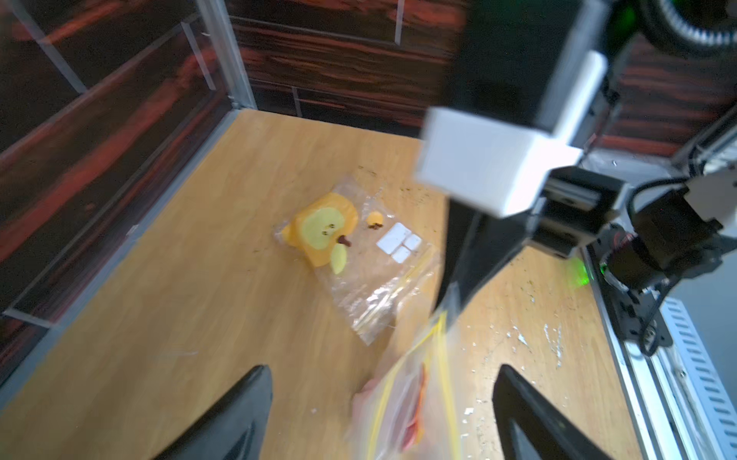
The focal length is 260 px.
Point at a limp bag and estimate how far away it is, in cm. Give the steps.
Location: (372, 261)
Edge pixels: (319, 199), (402, 299)
Size in pixels = √((402 - 319)² + (299 - 199)²) = 130 px
True size ≈ 19.5 cm
Depth = focal length × true size / size in pixels = 260 × 19.5 / 130 = 39.0 cm
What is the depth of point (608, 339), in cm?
36.2
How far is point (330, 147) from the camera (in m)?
0.532
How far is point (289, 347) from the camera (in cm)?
32.3
